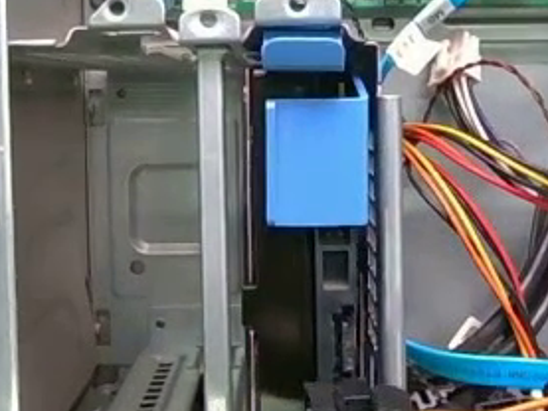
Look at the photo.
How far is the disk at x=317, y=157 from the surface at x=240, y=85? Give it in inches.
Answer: 1 inch
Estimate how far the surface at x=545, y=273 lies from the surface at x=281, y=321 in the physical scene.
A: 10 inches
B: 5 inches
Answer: B
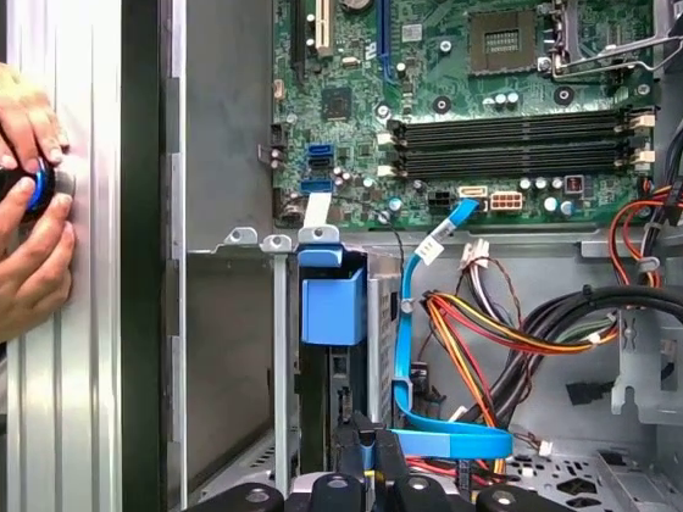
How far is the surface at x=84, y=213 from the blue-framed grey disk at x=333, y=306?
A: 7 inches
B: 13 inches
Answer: B
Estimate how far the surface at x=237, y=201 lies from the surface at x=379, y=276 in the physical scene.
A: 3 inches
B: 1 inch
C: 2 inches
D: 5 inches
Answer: D
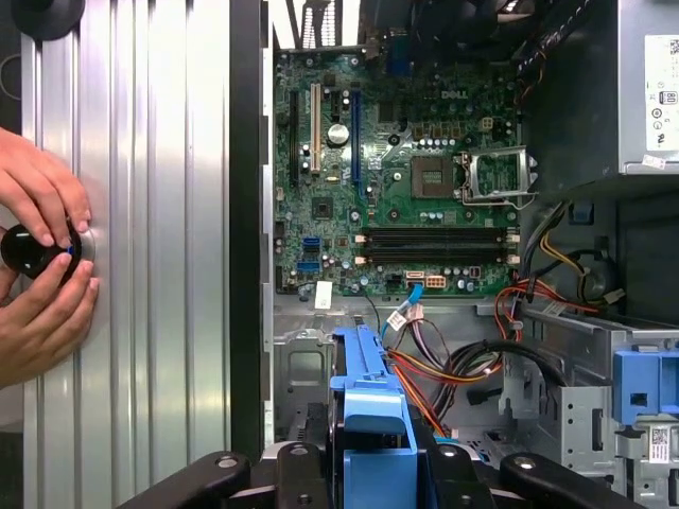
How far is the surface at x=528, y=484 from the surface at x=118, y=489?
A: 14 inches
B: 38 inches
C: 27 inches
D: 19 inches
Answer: D
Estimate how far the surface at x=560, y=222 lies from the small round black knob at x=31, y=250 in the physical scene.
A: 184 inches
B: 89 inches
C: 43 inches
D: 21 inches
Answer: D
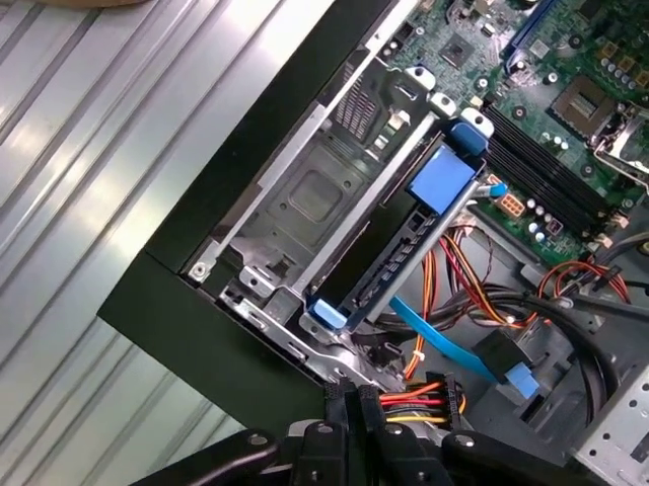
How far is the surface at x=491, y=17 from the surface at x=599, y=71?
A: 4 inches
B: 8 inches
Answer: A
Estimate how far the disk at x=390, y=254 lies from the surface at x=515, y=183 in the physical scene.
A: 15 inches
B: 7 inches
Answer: B
